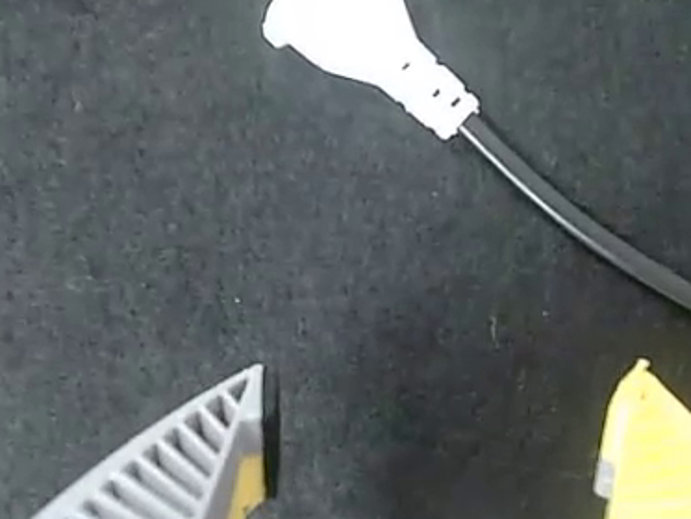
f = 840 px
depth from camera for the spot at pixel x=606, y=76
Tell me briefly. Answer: Approximately 15.2 centimeters.
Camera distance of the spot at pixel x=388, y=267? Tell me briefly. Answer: Close to 15.1 centimeters.
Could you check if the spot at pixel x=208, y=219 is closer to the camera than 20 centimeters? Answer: yes
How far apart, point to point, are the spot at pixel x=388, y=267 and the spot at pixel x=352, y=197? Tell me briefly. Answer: ~1.4 centimeters
